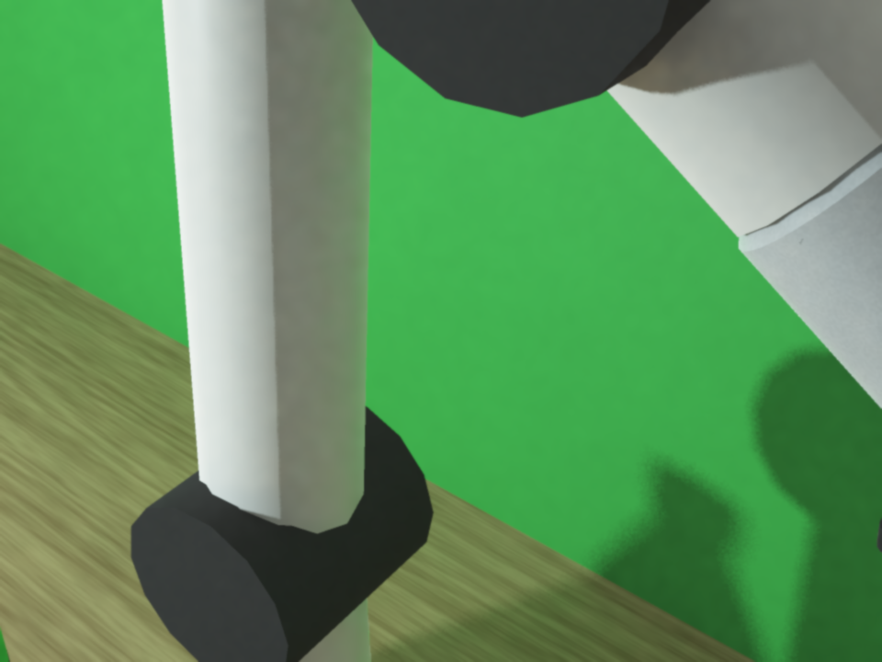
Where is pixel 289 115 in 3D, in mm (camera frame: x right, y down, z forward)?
(-40, -57, 337)

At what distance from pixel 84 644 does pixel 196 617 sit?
0.273 metres

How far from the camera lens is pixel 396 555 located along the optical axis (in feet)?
1.510

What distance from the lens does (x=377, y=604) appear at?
0.709 m

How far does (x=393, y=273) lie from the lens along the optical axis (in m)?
0.738

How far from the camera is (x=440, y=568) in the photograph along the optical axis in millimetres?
733

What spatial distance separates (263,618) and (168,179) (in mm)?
500

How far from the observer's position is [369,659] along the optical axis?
0.490 metres

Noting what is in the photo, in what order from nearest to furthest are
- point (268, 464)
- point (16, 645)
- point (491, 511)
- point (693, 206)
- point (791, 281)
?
point (791, 281) → point (268, 464) → point (693, 206) → point (16, 645) → point (491, 511)

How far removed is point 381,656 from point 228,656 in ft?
0.801

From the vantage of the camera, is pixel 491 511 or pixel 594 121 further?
pixel 491 511

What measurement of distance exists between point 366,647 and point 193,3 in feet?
0.857

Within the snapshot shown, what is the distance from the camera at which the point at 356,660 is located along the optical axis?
0.475 m

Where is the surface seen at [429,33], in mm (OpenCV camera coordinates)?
(-2, -53, 227)

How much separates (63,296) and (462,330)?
420 mm

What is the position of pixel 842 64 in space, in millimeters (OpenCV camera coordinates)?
(67, -44, 211)

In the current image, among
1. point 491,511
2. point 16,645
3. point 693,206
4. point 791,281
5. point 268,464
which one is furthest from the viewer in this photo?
point 491,511

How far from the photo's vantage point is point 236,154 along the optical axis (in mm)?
344

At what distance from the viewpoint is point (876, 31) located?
21.1cm

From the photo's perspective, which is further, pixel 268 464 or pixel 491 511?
pixel 491 511

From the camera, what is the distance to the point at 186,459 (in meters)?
0.823

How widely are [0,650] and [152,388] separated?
0.389 metres
